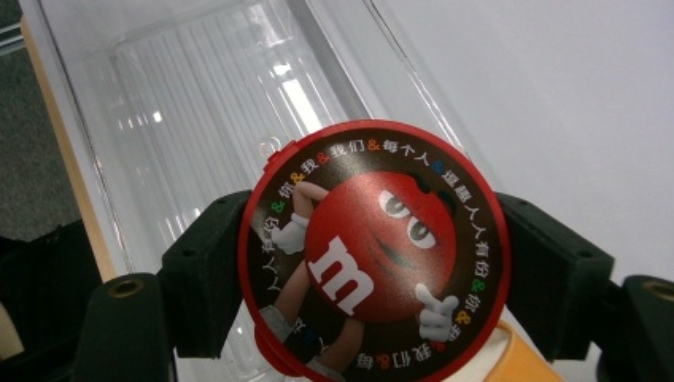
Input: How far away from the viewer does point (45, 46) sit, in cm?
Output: 25
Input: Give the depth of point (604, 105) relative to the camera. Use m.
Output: 0.26
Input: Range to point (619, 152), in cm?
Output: 25
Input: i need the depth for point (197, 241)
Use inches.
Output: 3
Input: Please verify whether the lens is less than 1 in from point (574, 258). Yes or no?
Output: no
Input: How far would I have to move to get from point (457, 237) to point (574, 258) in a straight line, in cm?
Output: 2
